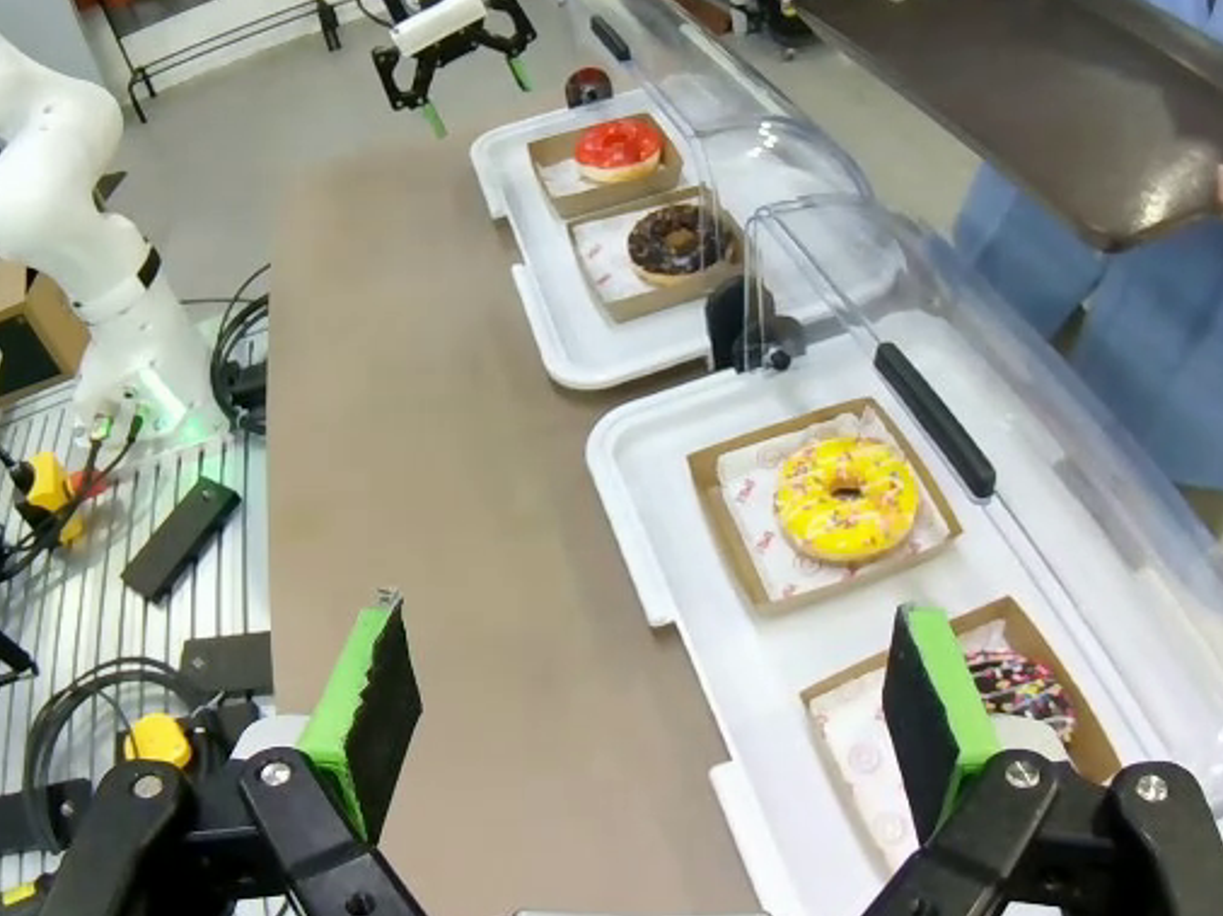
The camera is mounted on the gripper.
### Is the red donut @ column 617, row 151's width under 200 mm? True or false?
true

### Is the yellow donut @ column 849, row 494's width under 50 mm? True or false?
false

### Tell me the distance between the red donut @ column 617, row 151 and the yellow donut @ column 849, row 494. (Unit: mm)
approximately 482 mm

